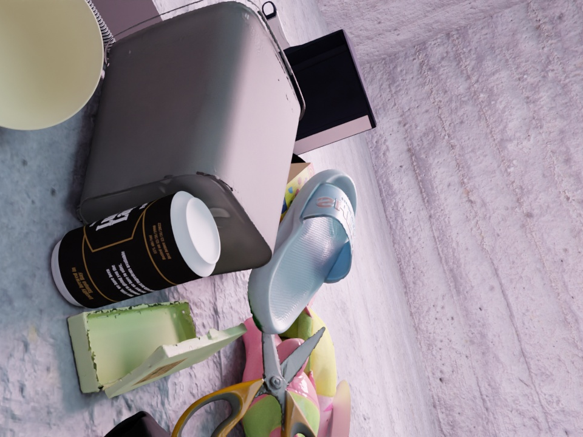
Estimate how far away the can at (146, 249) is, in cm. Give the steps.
Edges: (53, 281), (217, 226)
Actual size across the line of sight ~ 14.4 cm
Size in pixels = sqrt((217 - 53)**2 + (281 - 226)**2) = 173 px
Focal length ~ 560 px
Distance = focal length * actual size / size in pixels = 560 * 14.4 / 173 = 46.6 cm
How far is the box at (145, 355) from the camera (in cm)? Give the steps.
Edges: (73, 359), (244, 326)
Actual size across the line of sight ~ 16.5 cm
Size in pixels = sqrt((244 - 73)**2 + (359 - 326)**2) = 174 px
Distance = focal length * actual size / size in pixels = 560 * 16.5 / 174 = 53.1 cm
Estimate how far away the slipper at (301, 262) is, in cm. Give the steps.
Edges: (352, 181), (263, 332)
Actual size across the line of sight ~ 20.2 cm
Size in pixels = sqrt((352 - 263)**2 + (332 - 181)**2) = 175 px
Distance = focal length * actual size / size in pixels = 560 * 20.2 / 175 = 64.6 cm
